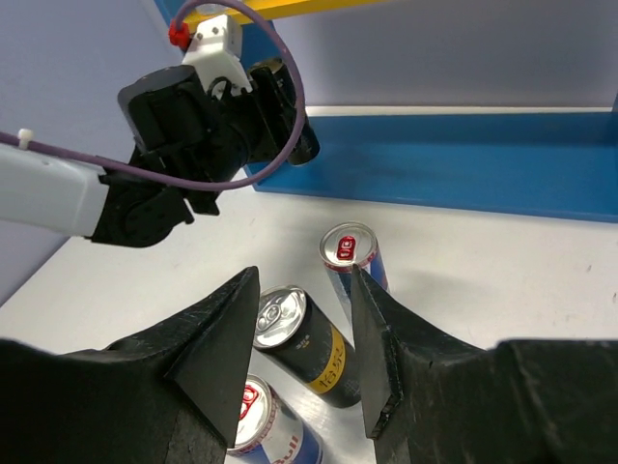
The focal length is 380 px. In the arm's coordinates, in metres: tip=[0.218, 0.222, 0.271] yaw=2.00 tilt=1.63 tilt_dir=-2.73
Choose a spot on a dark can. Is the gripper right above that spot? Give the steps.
Dark can: pixel (294, 333)
Where the gripper would land: (403, 450)
Offset right in the picture ≈ -0.050 m
Offset up in the picture ≈ 0.044 m
Picture right, in the arm's axes = (cos(yaw), sin(yaw)) = (cos(2.00), sin(2.00)) = (-0.416, 0.909)
Picture up, in the arm's axes = (-sin(yaw), cos(yaw)) = (-0.909, -0.416)
Move = offset right × picture right + offset up × picture up = -0.050 × (-0.416, 0.909) + 0.044 × (-0.909, -0.416) = (-0.019, -0.064) m
Goal = tip + move = (0.218, 0.222) + (-0.019, -0.064) = (0.199, 0.158) m
Length of the move = √((-0.019)² + (-0.064)²) = 0.067 m
Lined up (within 0.02 m)? 0.067 ≥ 0.02, so no
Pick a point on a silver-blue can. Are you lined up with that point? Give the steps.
Silver-blue can: pixel (349, 246)
Where the gripper would land: (403, 450)
Offset right in the picture ≈ -0.010 m
Offset up in the picture ≈ 0.130 m
Picture right, in the arm's axes = (cos(yaw), sin(yaw)) = (cos(2.00), sin(2.00)) = (-0.416, 0.909)
Picture up, in the arm's axes = (-sin(yaw), cos(yaw)) = (-0.909, -0.416)
Move = offset right × picture right + offset up × picture up = -0.010 × (-0.416, 0.909) + 0.130 × (-0.909, -0.416) = (-0.114, -0.063) m
Goal = tip + move = (0.218, 0.222) + (-0.114, -0.063) = (0.104, 0.159) m
Length of the move = √((-0.114)² + (-0.063)²) = 0.130 m
Lined up (within 0.02 m)? 0.130 ≥ 0.02, so no
